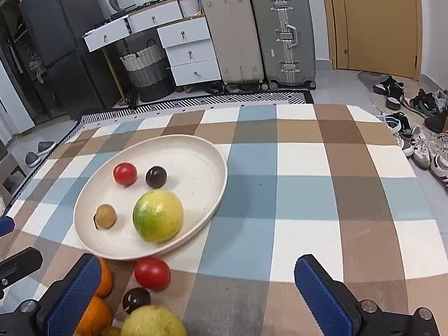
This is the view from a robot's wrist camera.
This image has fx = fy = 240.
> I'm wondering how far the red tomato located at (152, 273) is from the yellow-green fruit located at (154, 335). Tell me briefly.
Straight line: 2.5 inches.
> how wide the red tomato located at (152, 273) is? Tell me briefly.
Best guess: 1.3 inches.
